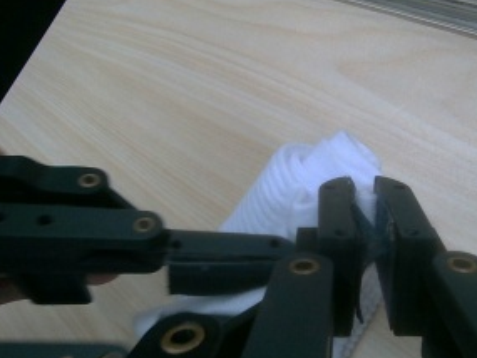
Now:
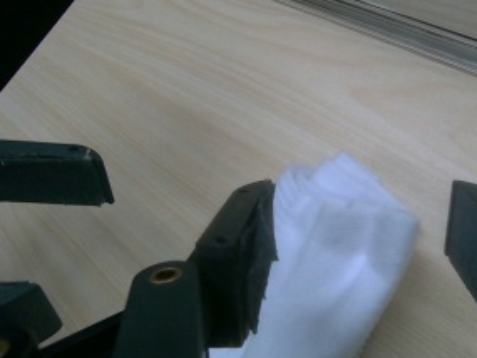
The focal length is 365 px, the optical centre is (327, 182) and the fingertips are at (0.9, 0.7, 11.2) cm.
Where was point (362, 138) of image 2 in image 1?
[350, 115]
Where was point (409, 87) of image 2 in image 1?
[398, 56]
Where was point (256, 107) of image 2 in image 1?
[241, 92]
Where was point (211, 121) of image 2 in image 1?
[198, 110]
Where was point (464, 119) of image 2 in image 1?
[459, 85]
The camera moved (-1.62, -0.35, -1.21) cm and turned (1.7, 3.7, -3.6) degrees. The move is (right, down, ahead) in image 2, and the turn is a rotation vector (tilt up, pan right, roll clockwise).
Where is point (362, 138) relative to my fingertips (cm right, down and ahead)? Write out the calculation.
Match in image 1: (350, 115)
Lens distortion: small
Without the rotation = (350, 115) rotated by (-1.7, -3.7, 3.6) degrees = (330, 127)
Parallax in x = 330 - 362 = -32 px
Pixels from centre = 330 - 327 = 3 px
Depth = (focal length · move right - pixels from centre · move ahead) / parallax = (365 · (-1.62) - 3 · (-1.21)) / (-32) = (-591.3 - (-3.63)) / (-32) = -587.67 / (-32) = 18.4 cm
Right of the camera = (x - centre x) · depth / focal length = (362 - 327) · 18.4 / 365 = 1.8 cm
Down from the camera = (y - centre y) · depth / focal length = (138 - 182) · 18.4 / 365 = -2.2 cm
Offset = (right, down, depth) - fingertips = (1.8, -2.2, 18.4) - (0.9, 0.7, 11.2) = (0.9, -2.9, 7.2) cm
If I closed now, would that point be between the fingertips? no
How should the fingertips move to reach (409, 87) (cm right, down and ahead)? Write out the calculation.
Match in image 1: (398, 56)
Lens distortion: small
Without the rotation = (398, 56) rotated by (-1.7, -3.7, 3.6) degrees = (381, 73)
Parallax in x = 381 - 409 = -28 px
Pixels from centre = 381 - 327 = 54 px
Depth = (focal length · move right - pixels from centre · move ahead) / parallax = (365 · (-1.62) - 54 · (-1.21)) / (-28) = (-591.3 - (-65.34)) / (-28) = -525.96 / (-28) = 18.8 cm
Right of the camera = (x - centre x) · depth / focal length = (409 - 327) · 18.8 / 365 = 4.2 cm
Down from the camera = (y - centre y) · depth / focal length = (87 - 182) · 18.8 / 365 = -4.9 cm
Offset = (right, down, depth) - fingertips = (4.2, -4.9, 18.8) - (0.9, 0.7, 11.2) = (3.3, -5.6, 7.6) cm
If I closed now, would that point be between the fingertips? no
